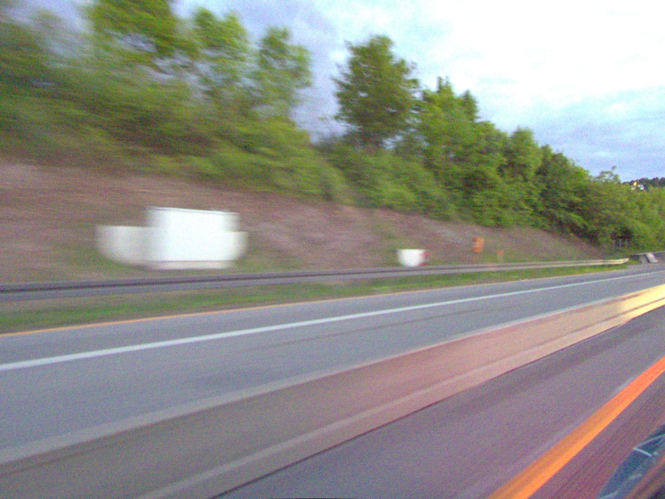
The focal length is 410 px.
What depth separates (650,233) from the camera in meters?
49.7

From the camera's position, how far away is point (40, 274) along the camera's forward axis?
10.6 m

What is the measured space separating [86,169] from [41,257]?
249 inches

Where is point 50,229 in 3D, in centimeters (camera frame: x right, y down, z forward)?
(-877, -58, 1248)

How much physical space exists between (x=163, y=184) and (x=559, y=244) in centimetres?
3525

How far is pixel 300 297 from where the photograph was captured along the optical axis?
36.8 ft

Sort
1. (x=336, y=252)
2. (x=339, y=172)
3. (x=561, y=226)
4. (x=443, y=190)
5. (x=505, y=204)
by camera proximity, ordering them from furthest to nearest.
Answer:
(x=561, y=226) > (x=505, y=204) > (x=443, y=190) > (x=339, y=172) > (x=336, y=252)

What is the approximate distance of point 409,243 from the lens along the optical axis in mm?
23675

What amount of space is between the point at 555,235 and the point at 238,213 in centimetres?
3529

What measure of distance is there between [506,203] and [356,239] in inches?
848

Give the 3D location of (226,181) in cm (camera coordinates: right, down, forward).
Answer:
(-518, -322, 1996)

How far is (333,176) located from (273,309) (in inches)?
603

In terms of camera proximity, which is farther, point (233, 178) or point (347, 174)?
point (347, 174)

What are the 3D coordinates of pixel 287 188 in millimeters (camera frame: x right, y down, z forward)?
(-2466, -3174, 22392)

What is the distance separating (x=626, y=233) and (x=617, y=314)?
51141 millimetres

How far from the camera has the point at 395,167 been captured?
29.4m

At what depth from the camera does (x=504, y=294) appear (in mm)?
13382

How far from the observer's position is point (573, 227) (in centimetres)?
4670

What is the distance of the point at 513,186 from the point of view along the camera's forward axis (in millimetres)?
34591

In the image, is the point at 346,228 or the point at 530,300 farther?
the point at 346,228

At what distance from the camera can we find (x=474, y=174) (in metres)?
35.5

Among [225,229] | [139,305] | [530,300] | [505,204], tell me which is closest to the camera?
[139,305]

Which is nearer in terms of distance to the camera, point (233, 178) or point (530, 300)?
point (530, 300)
